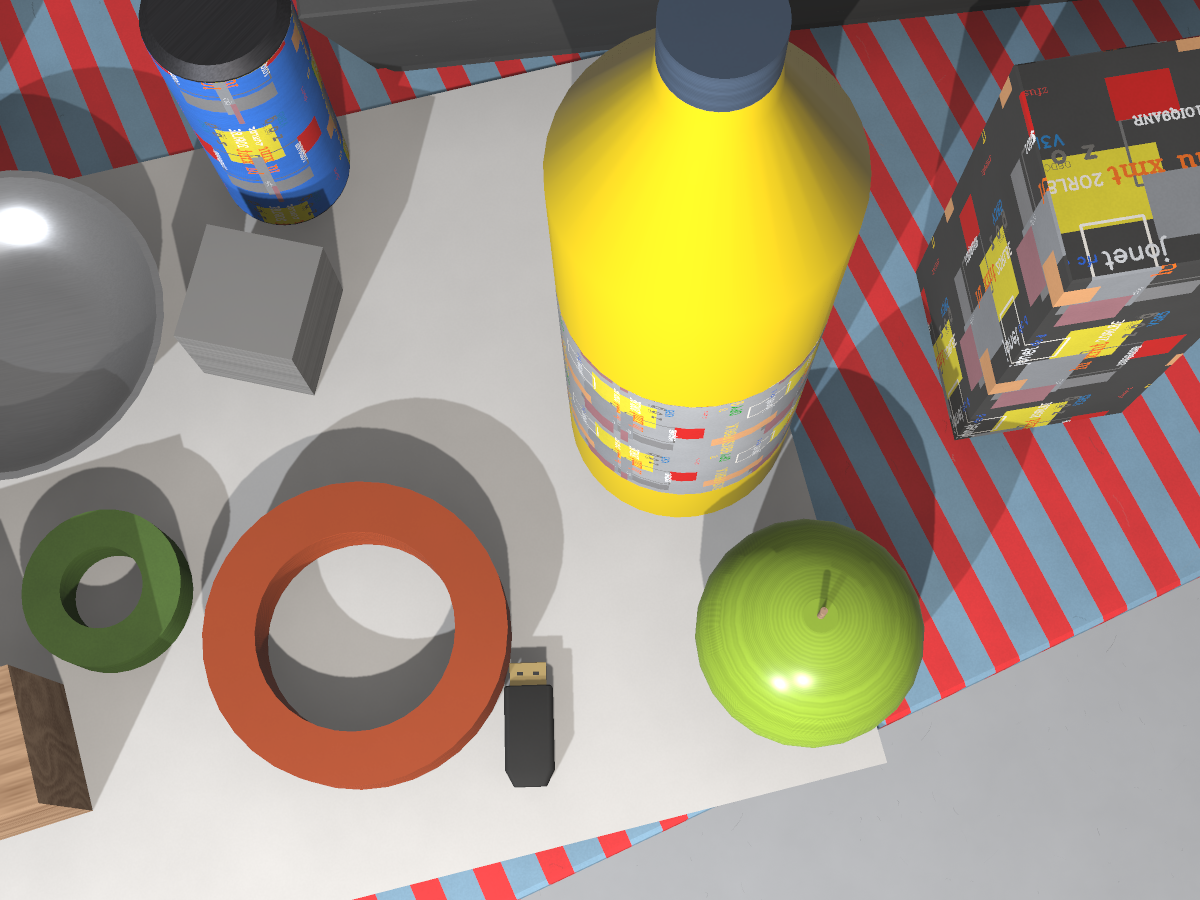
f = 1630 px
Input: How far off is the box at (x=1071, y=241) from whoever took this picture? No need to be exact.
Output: About 489mm.
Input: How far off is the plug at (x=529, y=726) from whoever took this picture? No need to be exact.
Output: About 620mm.
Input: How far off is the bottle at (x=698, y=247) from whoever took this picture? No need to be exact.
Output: About 407mm.
